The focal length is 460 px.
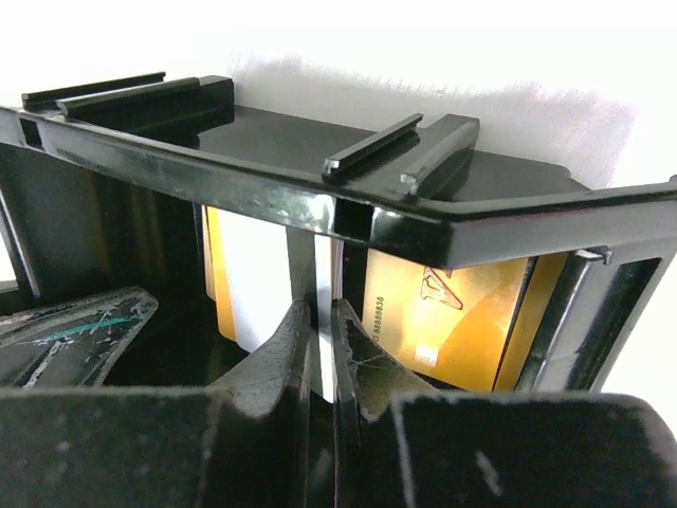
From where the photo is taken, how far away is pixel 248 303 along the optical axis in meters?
0.170

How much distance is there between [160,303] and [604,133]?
0.178 metres

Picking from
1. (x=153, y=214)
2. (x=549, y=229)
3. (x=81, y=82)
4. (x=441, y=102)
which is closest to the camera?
(x=549, y=229)

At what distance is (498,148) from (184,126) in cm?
10.0

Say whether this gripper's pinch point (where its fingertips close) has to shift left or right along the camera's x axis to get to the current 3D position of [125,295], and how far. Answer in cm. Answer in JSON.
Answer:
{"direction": "left", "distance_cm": 7.8}

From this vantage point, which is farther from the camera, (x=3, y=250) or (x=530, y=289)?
(x=3, y=250)

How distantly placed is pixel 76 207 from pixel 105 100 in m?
0.053

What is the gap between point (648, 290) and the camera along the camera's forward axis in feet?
0.334

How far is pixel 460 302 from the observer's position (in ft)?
0.421

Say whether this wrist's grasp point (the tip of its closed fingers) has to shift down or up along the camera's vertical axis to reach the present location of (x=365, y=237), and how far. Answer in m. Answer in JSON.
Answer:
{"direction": "up", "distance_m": 0.020}

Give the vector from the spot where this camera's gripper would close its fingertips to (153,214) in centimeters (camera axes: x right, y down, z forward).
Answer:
(-7.0, -3.4, 3.7)

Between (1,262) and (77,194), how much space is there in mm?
236

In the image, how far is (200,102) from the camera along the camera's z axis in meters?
0.159

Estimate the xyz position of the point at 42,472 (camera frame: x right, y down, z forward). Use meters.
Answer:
(-0.020, 0.015, 0.030)

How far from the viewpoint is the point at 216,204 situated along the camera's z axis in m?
0.097

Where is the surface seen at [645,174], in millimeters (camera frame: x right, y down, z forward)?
(83, -22, 125)

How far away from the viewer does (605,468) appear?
0.102 feet

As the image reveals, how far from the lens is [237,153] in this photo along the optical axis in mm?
114

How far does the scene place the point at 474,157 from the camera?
133 millimetres

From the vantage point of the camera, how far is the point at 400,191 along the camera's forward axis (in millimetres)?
84

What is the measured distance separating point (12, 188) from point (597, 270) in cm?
16.5

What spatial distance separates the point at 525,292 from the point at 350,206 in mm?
60

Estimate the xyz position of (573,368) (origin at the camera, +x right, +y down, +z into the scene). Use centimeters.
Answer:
(6.0, 2.9, 11.8)

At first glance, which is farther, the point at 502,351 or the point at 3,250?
the point at 3,250

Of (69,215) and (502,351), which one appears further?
(69,215)

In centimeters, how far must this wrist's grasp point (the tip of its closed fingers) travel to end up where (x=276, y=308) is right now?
2.0

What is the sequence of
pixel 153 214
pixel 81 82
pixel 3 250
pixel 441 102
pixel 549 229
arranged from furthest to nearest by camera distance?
pixel 3 250, pixel 81 82, pixel 153 214, pixel 441 102, pixel 549 229
